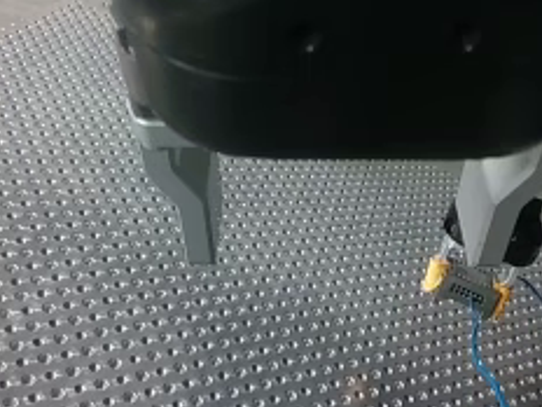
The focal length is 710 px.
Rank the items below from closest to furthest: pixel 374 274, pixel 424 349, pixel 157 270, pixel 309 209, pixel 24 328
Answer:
1. pixel 24 328
2. pixel 157 270
3. pixel 424 349
4. pixel 374 274
5. pixel 309 209

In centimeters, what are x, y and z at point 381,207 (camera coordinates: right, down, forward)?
(12.2, 0.4, 77.8)

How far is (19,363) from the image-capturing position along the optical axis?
17.85 inches

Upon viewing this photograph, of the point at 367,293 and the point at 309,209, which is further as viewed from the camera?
the point at 309,209

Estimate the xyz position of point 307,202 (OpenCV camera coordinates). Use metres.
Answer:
(0.037, -0.001, 0.729)

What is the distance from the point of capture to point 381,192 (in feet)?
2.627

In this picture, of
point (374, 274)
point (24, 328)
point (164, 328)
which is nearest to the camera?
point (24, 328)

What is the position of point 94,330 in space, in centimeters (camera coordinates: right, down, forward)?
(-12.3, 8.9, 49.8)

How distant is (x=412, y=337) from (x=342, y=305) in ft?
0.220

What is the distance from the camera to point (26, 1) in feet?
2.834

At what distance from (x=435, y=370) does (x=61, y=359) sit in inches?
11.90

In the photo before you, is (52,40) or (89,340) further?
(52,40)

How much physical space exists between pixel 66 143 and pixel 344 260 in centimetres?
28.0

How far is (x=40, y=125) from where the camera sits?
670 millimetres

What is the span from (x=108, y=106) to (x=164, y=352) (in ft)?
1.077

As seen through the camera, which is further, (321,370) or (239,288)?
(239,288)

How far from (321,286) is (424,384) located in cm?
12.1

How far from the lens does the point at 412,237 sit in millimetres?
750

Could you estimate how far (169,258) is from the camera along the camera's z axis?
0.584m

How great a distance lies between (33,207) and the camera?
22.71 inches

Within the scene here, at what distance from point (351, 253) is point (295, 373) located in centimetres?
18.0

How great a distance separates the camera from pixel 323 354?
1.831ft

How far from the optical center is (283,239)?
66.2 cm
